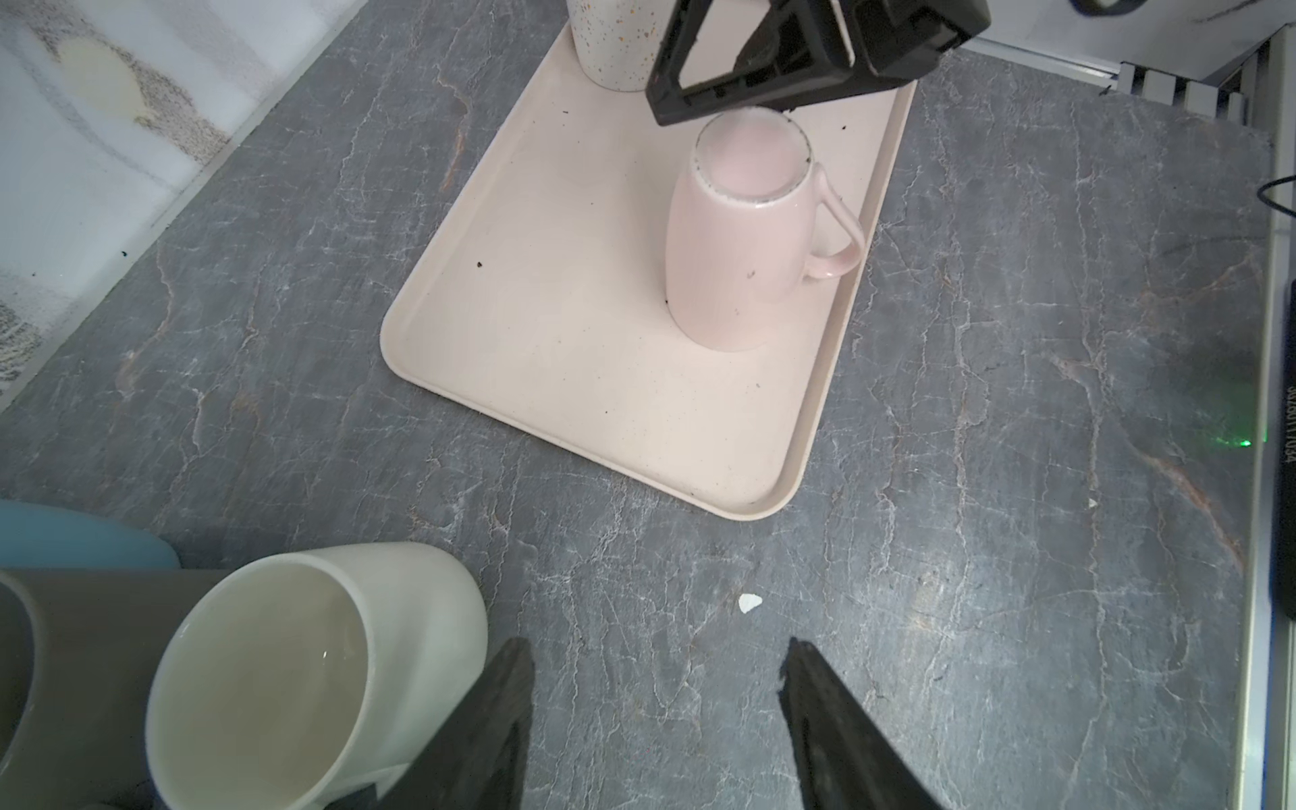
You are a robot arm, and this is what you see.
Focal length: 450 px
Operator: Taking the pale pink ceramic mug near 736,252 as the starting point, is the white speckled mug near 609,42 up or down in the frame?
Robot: Up.
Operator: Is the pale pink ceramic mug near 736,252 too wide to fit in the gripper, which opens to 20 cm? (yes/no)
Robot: No.
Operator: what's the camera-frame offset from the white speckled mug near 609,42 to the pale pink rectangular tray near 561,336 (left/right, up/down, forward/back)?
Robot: Left by 2.7 cm, down by 19.6 cm, back by 3.0 cm.
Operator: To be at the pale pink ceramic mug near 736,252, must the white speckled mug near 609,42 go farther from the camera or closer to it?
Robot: Closer.
